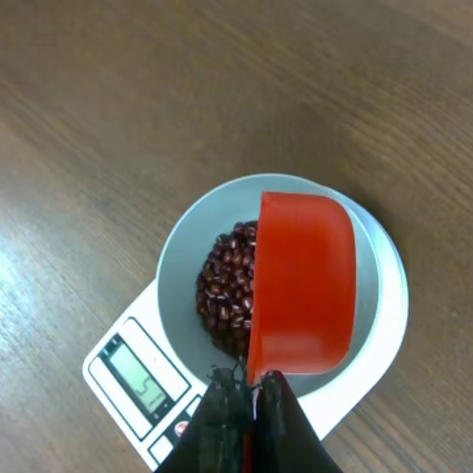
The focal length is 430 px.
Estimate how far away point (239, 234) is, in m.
0.27
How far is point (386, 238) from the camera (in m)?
0.26
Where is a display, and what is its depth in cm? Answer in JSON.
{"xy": [130, 368], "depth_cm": 30.0}
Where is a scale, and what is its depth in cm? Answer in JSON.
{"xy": [147, 389], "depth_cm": 29.4}
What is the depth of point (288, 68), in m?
0.35
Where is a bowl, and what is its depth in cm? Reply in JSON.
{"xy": [226, 205], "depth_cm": 25.2}
